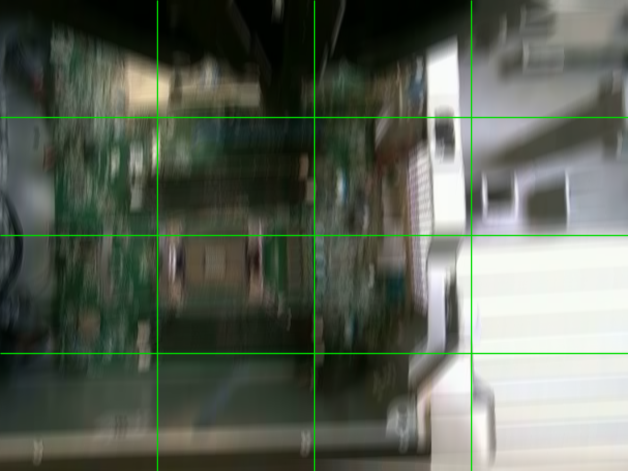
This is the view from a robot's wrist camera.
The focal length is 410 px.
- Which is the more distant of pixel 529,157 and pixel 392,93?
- pixel 529,157
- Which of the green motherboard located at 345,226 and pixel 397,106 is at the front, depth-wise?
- pixel 397,106
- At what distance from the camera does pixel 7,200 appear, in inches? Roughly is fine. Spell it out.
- fifteen inches
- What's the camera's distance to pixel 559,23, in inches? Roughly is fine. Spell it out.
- fourteen inches
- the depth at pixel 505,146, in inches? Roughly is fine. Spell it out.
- fifteen inches
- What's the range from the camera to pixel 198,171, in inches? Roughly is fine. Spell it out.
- fourteen inches
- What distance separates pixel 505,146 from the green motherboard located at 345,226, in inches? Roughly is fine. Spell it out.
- seven inches
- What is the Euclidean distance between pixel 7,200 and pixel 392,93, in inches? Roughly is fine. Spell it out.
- fourteen inches
